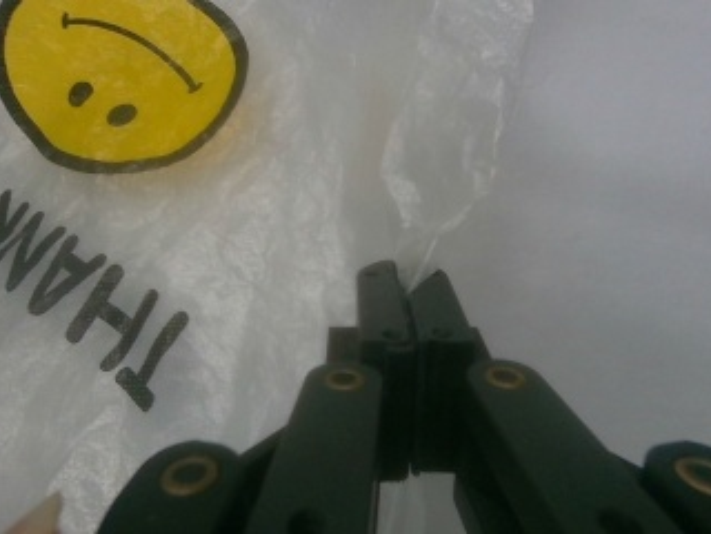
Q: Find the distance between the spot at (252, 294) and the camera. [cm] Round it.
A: roughly 17 centimeters
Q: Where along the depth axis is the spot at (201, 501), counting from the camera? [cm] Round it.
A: roughly 5 centimeters
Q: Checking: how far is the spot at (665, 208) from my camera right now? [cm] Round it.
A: roughly 15 centimeters
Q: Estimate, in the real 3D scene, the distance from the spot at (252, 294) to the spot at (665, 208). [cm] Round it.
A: roughly 13 centimeters
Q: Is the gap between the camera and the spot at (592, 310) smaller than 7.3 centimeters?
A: no
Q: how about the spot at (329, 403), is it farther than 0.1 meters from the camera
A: no
